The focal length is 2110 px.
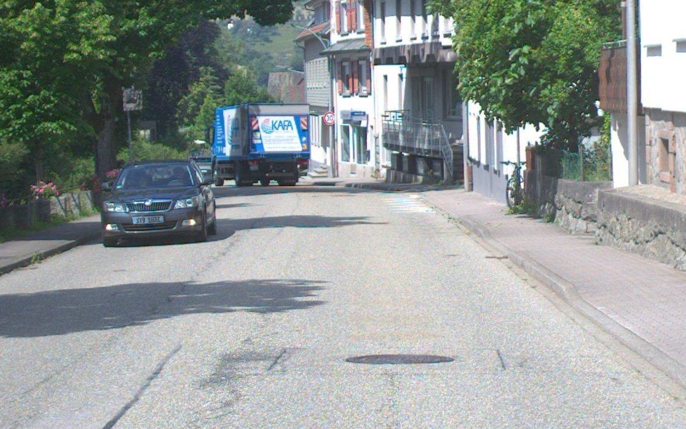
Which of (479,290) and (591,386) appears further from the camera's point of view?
(479,290)

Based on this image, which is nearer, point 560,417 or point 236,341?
point 560,417

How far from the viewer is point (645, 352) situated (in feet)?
54.0

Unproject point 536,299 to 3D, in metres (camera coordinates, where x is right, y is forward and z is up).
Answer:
(2.04, 22.16, -0.89)

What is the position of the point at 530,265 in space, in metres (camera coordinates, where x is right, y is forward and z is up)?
(2.47, 27.69, -0.67)

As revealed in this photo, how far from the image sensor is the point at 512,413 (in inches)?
497

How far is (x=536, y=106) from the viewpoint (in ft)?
128

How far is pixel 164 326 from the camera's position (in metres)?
19.0

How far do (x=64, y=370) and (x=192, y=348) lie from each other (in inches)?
58.1

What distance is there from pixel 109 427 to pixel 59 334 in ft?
22.8

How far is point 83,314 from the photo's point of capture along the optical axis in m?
21.2

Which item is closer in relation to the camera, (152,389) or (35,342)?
(152,389)

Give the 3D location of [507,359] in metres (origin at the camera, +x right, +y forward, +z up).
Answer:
(1.24, 15.81, -1.08)

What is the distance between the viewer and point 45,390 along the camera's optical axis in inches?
557

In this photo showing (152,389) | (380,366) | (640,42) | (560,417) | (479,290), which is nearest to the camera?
(560,417)

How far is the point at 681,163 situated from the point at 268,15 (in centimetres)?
4034

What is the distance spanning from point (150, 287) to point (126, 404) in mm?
11693

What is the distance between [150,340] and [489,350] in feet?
9.49

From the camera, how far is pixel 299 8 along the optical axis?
229ft

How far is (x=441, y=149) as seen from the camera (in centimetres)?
7441

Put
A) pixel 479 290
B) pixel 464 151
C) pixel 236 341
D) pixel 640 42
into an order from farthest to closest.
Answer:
pixel 464 151, pixel 640 42, pixel 479 290, pixel 236 341

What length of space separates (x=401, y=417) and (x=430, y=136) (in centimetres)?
6371

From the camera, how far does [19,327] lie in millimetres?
19788
